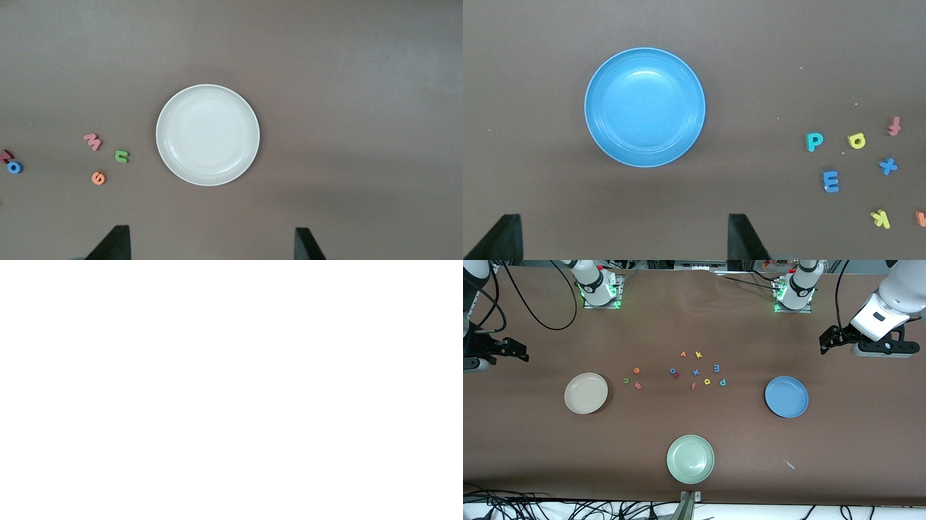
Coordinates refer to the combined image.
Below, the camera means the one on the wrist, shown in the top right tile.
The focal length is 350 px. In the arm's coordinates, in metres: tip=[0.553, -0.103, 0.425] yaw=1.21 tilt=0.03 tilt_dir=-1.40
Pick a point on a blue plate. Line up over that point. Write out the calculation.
Blue plate: at (644, 106)
Where the gripper would land: (648, 100)
Gap right in the picture ≈ -0.008 m
Gap up in the picture ≈ -0.008 m
Picture right, in the arm's axes = (cos(yaw), sin(yaw)) = (cos(1.21), sin(1.21)) = (0.353, 0.936)
Picture up, in the arm's axes = (-sin(yaw), cos(yaw)) = (-0.936, 0.353)
Move = gap right · picture right + gap up · picture up = -0.008 · (0.353, 0.936) + (-0.008) · (-0.936, 0.353) = (0.005, -0.010) m
Target = tip + move = (0.553, -0.103) + (0.005, -0.010) = (0.558, -0.113) m
Distance to move = √(0.005² + (-0.010)²) = 0.011 m
Lined up to begin with (within 0.02 m)? 0.011 < 0.02, so yes
